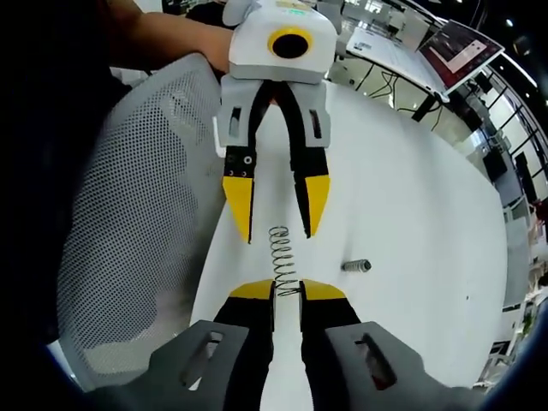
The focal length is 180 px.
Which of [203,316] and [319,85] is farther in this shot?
[203,316]

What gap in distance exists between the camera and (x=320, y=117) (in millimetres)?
126

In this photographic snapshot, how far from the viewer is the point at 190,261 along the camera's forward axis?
0.22 metres

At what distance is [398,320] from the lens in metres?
0.20

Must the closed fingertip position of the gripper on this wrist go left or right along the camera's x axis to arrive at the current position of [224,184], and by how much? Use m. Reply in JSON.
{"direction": "left", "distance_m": 0.042}

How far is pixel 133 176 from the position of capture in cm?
13.4

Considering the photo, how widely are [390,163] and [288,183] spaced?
0.721 ft

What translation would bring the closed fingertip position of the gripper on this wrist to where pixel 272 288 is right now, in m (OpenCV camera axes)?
(-0.009, -0.010, -0.025)

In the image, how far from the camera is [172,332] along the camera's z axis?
0.16 metres

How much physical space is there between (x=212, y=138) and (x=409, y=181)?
14.41 inches

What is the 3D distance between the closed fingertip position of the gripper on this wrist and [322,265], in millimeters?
116

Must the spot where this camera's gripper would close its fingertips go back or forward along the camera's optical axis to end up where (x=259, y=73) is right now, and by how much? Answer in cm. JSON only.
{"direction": "back", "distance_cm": 2.2}

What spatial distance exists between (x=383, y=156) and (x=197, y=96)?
0.34 metres

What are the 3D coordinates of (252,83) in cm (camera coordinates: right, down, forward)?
(-2.1, -8.8, 11.2)

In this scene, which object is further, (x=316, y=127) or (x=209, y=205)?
(x=209, y=205)

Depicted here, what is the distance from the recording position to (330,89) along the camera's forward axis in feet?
1.24

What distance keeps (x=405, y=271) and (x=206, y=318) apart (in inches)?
12.05

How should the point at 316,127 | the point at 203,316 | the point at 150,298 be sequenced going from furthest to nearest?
the point at 203,316, the point at 150,298, the point at 316,127

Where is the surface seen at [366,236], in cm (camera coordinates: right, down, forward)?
(12.9, 5.1, 24.8)

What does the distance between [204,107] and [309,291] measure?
223 millimetres

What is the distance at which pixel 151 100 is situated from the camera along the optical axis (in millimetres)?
126

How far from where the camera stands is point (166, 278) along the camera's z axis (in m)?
0.18

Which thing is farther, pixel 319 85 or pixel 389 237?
pixel 389 237

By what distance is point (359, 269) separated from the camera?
0.597 ft

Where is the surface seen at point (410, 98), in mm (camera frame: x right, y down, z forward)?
(2004, -1620, 1920)

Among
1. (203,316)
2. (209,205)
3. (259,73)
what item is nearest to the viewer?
(259,73)

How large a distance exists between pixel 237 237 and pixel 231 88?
0.18m
